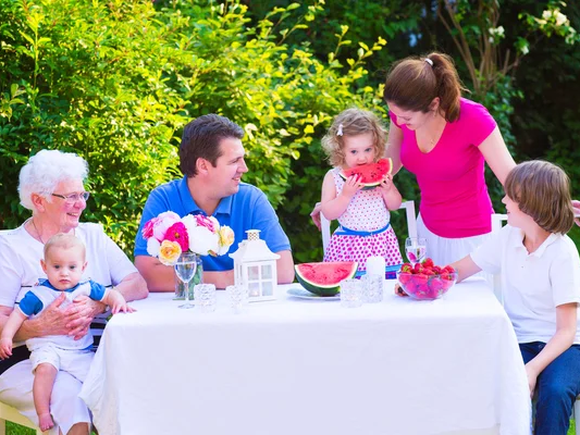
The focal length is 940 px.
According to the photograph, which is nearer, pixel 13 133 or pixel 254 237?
pixel 254 237

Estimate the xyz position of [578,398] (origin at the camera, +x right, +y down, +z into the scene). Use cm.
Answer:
(109, 69, 355)

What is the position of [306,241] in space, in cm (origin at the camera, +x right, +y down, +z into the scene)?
(12, 18, 687)

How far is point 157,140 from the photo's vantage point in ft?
17.1

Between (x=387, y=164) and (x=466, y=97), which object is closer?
(x=387, y=164)

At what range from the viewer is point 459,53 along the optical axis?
10.1 meters

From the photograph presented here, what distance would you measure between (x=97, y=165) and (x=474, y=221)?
6.80ft

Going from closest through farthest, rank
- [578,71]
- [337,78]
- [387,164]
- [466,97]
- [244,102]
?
1. [387,164]
2. [244,102]
3. [337,78]
4. [466,97]
5. [578,71]

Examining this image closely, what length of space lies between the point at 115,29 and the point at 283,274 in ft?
6.74

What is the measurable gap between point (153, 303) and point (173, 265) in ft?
0.79

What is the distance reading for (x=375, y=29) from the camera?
8.58m

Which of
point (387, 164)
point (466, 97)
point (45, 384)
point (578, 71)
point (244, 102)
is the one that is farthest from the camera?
point (578, 71)

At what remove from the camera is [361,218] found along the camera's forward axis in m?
4.41

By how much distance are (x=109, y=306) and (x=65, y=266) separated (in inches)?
9.9

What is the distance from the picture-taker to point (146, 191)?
514 centimetres

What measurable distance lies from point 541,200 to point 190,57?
2.75m

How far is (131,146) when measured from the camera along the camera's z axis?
201 inches

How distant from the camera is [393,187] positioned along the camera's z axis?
441cm

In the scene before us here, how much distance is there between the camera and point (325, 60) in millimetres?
8547

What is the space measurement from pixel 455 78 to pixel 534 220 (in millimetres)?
900

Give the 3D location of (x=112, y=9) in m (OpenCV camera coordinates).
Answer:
(-1.04, -1.22, 5.47)

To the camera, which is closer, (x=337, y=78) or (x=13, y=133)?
(x=13, y=133)

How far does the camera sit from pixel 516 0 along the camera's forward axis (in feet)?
31.7
